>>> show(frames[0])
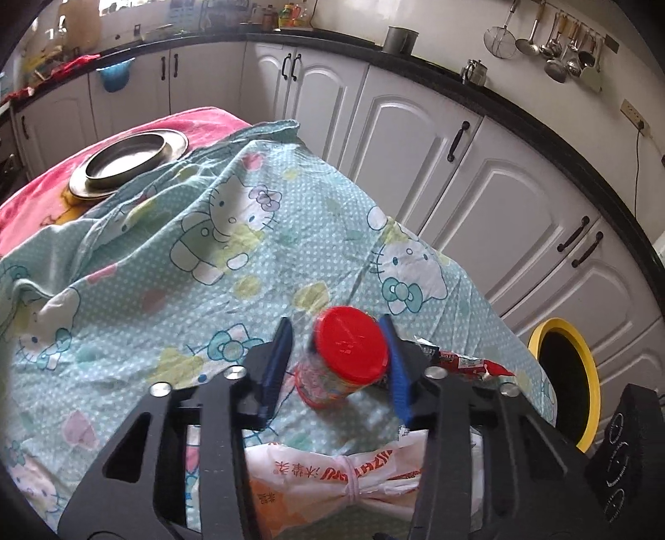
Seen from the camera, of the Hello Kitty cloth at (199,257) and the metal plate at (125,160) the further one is the metal plate.
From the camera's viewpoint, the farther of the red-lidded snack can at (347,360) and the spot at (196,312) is the spot at (196,312).
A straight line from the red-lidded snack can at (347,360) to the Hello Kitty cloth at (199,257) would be 0.17 m long.
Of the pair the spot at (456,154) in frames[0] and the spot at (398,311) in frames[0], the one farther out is the spot at (456,154) in frames[0].
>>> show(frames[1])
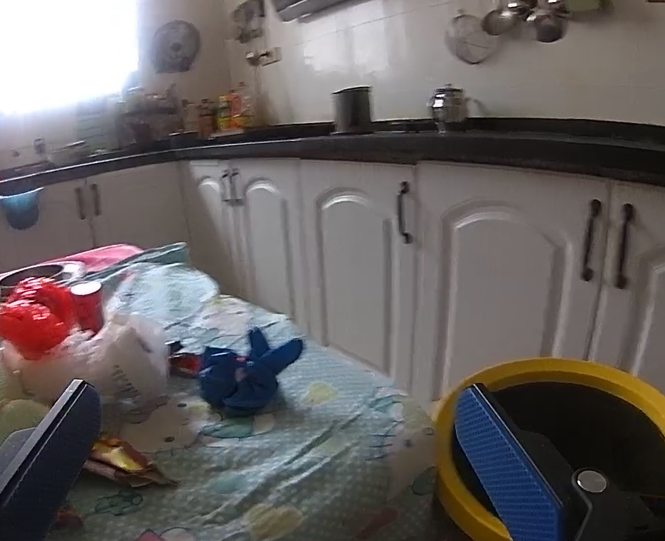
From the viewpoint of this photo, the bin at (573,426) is 0.42 m away.
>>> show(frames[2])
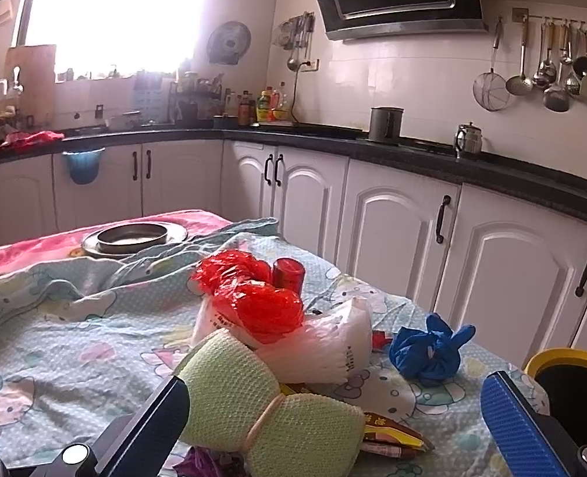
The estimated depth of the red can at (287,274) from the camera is 0.32 m.
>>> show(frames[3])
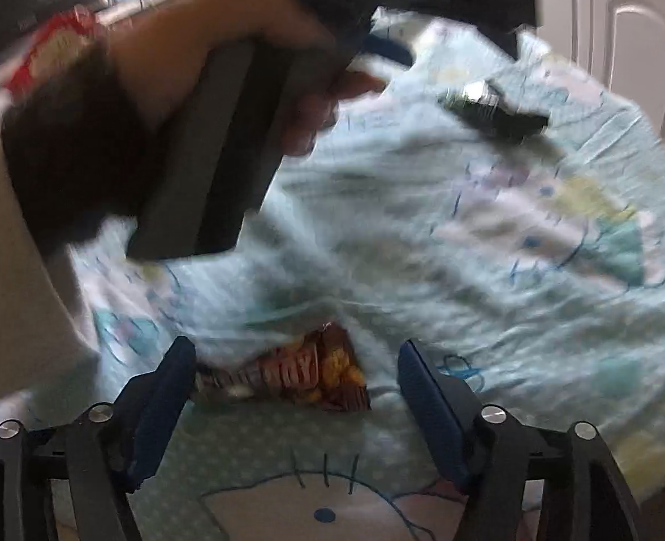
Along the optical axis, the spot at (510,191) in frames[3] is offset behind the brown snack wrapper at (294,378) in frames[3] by 0.05 m.
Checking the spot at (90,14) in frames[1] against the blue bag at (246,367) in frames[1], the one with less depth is the blue bag at (246,367) in frames[1].
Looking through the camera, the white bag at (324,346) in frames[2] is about 0.26 m away.
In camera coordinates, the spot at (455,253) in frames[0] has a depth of 0.74 m.
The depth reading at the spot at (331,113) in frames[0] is 0.83 m.
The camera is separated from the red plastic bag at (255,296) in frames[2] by 0.25 m.
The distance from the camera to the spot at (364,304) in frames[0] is 0.21 m.
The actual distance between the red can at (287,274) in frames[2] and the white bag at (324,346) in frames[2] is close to 0.08 m.
